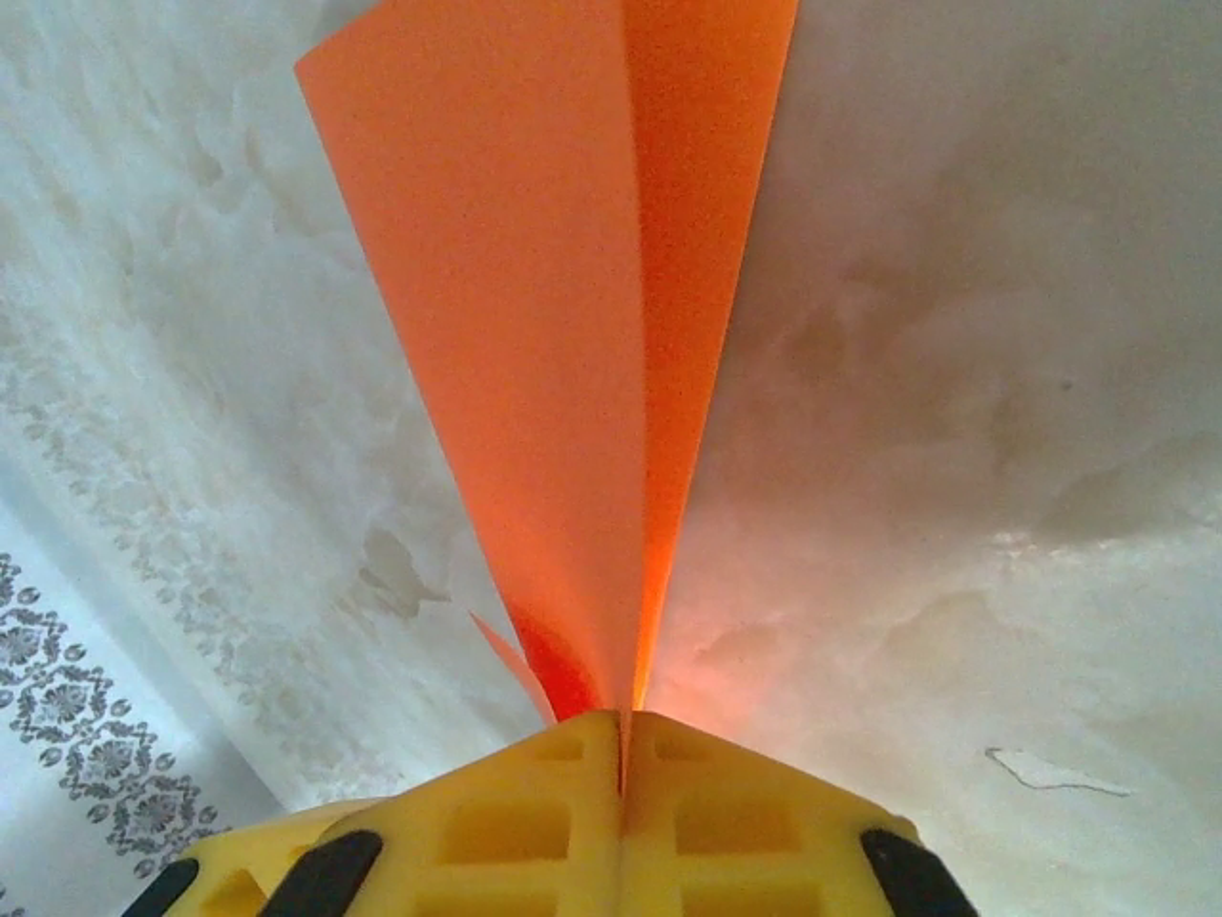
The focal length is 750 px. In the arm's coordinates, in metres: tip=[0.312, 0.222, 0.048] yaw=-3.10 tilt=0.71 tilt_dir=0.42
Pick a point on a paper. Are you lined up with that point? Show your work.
Paper: pixel (545, 161)
Going straight down, the gripper lands at: (767, 572)
Error right in the image ≈ -0.039 m
Error up in the image ≈ 0.056 m
Image right, in the arm's axes = (cos(yaw), sin(yaw)) = (cos(-3.10), sin(-3.10)) = (-0.999, -0.042)
Image up, in the arm's axes = (-sin(yaw), cos(yaw)) = (0.042, -0.999)
Move = error right × image right + error up × image up = -0.039 × (-0.999, -0.042) + 0.056 × (0.042, -0.999) = (0.041, -0.054) m
Target = tip + move = (0.312, 0.222) + (0.041, -0.054) = (0.353, 0.168) m
Length of the move = √(0.041² + (-0.054)²) = 0.068 m
Lined up (within 0.02 m)? 0.068 ≥ 0.02, so no
